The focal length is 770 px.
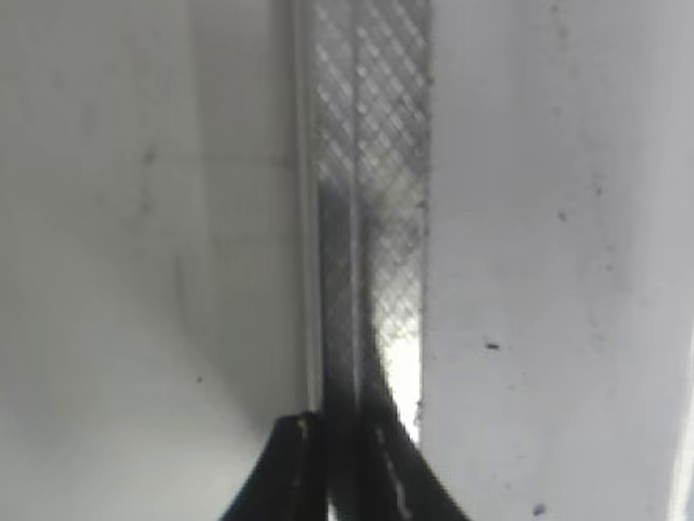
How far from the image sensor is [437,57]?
10.3cm

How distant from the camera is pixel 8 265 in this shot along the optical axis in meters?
0.103

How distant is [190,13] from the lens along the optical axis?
0.098 metres

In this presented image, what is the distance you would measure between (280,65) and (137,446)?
6.1 centimetres

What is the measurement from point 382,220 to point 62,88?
0.046m

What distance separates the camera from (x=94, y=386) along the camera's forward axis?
0.112 metres

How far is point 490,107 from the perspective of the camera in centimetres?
10.7

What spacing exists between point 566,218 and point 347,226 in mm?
32

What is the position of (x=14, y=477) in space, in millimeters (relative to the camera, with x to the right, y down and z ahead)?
(-50, 33, 114)

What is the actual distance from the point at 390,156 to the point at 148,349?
4.5cm

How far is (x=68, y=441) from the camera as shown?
0.114 meters

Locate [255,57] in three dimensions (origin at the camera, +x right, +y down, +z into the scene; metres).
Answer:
(-0.012, -0.026, 0.101)

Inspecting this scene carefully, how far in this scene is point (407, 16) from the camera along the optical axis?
101 mm

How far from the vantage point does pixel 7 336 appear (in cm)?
10.6

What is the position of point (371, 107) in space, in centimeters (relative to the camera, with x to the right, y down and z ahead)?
(0.3, -2.0, 10.3)

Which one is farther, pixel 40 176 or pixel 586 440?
pixel 586 440

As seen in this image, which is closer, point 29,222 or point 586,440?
point 29,222

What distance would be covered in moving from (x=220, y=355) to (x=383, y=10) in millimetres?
54

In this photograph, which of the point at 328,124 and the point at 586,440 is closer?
the point at 328,124

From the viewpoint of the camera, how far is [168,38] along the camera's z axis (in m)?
0.099

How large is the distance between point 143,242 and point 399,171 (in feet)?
0.121
